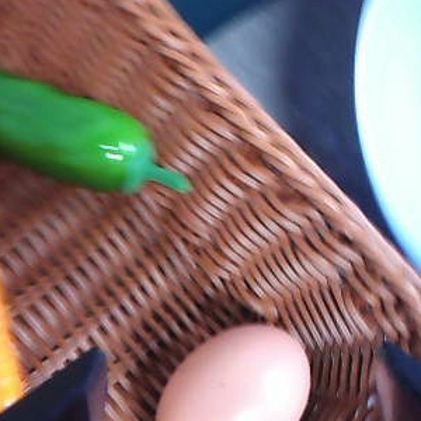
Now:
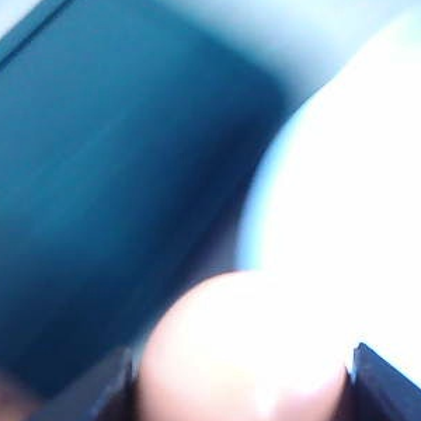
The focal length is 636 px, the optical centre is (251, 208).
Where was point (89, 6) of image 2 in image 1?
out of view
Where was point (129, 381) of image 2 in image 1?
on the gripper
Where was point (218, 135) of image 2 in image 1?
out of view
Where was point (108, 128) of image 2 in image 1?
out of view
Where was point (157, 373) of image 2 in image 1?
moved
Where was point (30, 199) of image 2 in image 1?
out of view
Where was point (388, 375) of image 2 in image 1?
on the gripper
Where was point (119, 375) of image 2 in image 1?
on the gripper
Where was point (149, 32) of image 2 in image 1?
out of view
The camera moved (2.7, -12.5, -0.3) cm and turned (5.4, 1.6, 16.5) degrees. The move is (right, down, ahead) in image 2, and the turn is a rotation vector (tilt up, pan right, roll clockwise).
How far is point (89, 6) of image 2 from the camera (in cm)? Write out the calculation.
Same point in image 1: out of view, so can't triangulate
Depth by eye ≈ 39.4 cm
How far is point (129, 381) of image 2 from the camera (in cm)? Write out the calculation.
Same point in image 1: it moves with the camera, so can't triangulate
Depth by eye ≈ 11.2 cm
